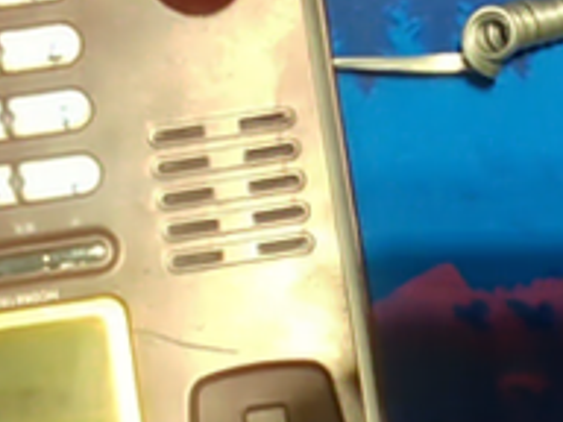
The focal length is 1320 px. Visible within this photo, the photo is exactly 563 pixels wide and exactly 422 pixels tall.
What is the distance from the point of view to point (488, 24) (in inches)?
14.93

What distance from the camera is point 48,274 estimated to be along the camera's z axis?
1.235 feet

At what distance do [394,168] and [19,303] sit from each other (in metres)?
0.121

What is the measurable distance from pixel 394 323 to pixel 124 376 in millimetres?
92

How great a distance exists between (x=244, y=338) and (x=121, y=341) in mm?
34

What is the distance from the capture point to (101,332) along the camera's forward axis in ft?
1.230

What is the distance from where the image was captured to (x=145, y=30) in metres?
0.381

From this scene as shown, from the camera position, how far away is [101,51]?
38.1cm

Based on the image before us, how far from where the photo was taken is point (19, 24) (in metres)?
0.381

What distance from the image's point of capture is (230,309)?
0.376 meters

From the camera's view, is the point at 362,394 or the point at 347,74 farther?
the point at 347,74

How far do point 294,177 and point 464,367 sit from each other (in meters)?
0.090

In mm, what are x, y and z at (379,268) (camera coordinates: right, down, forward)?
(31, 18, 416)

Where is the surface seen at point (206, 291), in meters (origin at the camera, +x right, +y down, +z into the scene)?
(-0.021, 0.023, 0.376)

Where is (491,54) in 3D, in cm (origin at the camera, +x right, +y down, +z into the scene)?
(6.0, -4.5, 37.6)

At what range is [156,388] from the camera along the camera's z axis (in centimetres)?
37.3

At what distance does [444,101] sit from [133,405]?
133 millimetres

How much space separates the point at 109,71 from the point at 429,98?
0.099 m

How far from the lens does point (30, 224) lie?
0.378 m

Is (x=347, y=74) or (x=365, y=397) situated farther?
(x=347, y=74)
